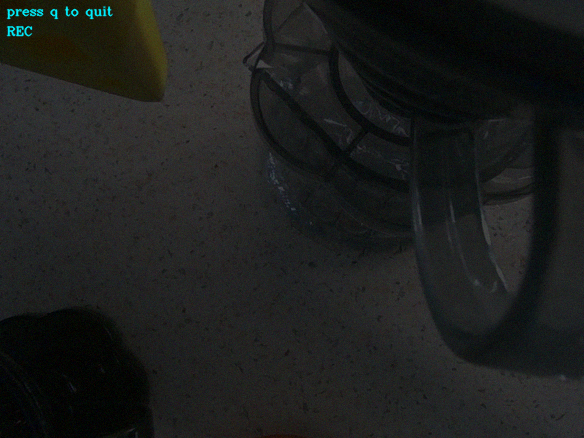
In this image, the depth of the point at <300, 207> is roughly 19.4 centimetres.
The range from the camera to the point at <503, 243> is 19.7 centimetres.
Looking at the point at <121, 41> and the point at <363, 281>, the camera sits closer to the point at <121, 41>.
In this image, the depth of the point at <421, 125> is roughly 7.2 centimetres.
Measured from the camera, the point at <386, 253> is 19.6 centimetres away.
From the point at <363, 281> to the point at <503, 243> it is 8.1 centimetres.
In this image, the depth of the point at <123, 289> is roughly 19.4 centimetres.
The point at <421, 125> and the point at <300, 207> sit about 12.4 centimetres from each other.
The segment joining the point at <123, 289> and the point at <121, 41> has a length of 15.7 centimetres.
